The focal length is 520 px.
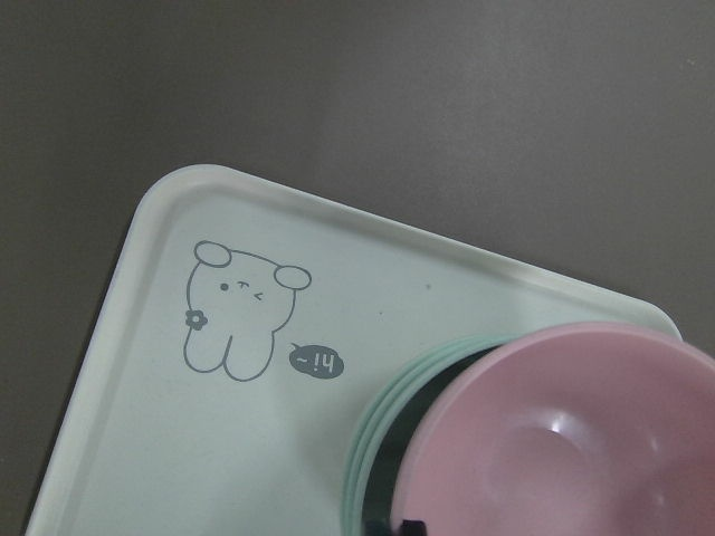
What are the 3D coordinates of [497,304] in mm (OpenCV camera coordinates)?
(76, 18, 284)

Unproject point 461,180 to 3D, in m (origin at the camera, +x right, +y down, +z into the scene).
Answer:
(0.058, -0.051, 0.290)

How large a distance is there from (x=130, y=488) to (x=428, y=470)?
0.140m

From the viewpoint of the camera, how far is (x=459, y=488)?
20.8 cm

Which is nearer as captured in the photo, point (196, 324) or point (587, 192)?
point (196, 324)

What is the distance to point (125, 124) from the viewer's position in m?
0.256

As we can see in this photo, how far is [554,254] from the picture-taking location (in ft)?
0.975

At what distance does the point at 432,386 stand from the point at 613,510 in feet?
0.293

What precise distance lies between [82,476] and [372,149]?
0.695 feet

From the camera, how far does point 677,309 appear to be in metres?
0.312

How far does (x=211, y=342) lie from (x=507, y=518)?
0.154 metres

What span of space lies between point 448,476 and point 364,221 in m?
0.129

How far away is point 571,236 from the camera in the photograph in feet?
0.986

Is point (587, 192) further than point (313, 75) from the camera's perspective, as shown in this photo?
Yes

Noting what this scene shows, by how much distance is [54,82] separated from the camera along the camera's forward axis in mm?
251

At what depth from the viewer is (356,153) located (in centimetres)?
27.9

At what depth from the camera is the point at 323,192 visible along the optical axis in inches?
10.74

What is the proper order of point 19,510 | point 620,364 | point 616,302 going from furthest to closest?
point 616,302 > point 19,510 > point 620,364

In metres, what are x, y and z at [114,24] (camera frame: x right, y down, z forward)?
(-0.122, -0.124, 0.260)

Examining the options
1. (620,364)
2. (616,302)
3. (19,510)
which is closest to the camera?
(620,364)

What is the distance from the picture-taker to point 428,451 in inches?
7.69

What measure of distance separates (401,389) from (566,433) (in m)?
0.072
